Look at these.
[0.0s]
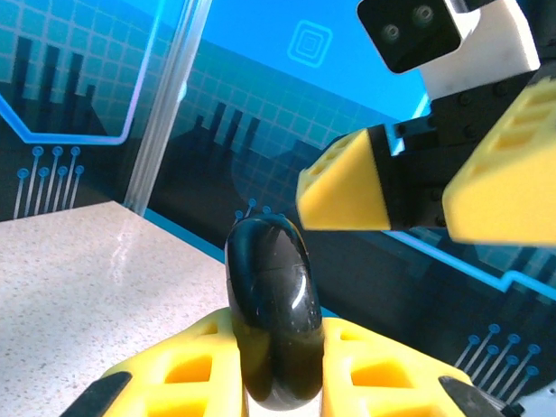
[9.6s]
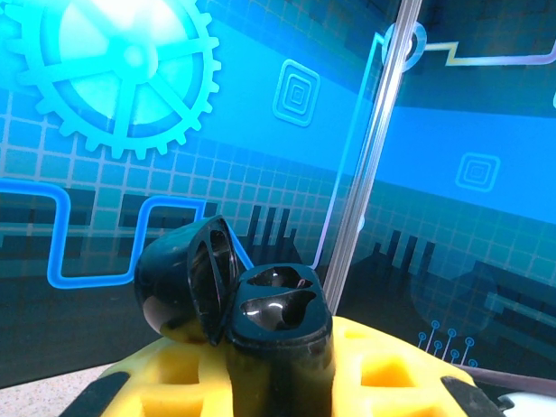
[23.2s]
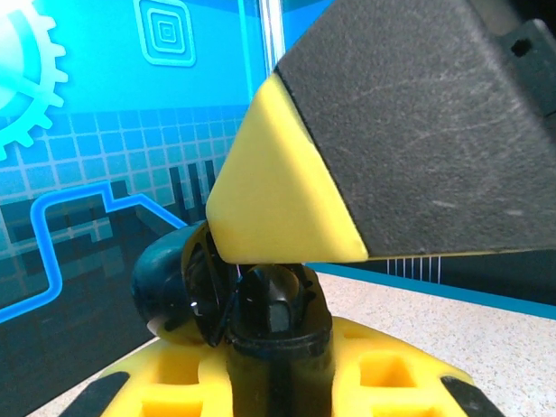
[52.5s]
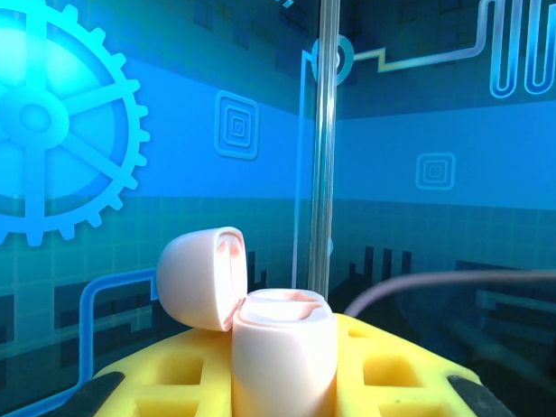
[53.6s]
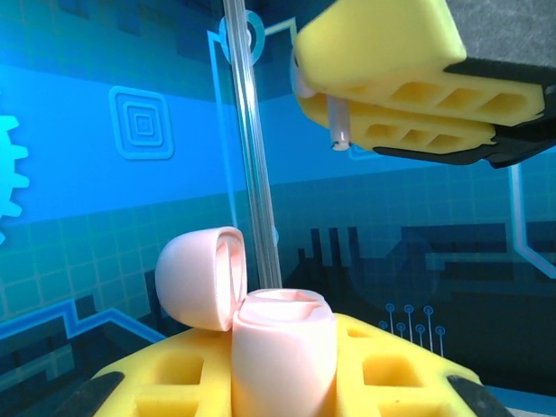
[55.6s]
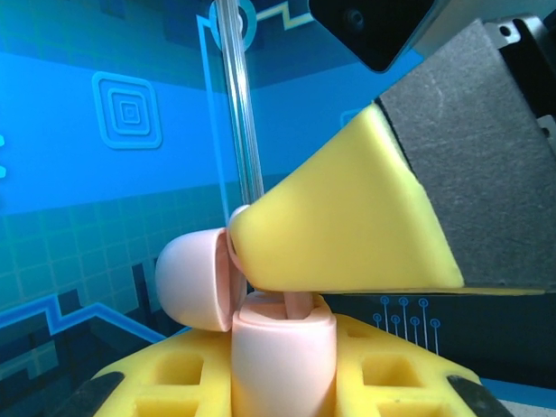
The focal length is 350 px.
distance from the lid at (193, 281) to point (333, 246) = 29 mm
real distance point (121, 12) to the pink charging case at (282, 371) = 649 mm
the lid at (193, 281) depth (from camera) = 70 mm
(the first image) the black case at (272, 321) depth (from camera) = 71 mm
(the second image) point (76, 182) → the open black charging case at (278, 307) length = 504 mm
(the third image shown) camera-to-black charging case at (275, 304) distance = 68 mm
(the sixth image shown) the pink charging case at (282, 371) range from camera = 59 mm
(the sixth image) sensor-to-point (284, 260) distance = 67 mm
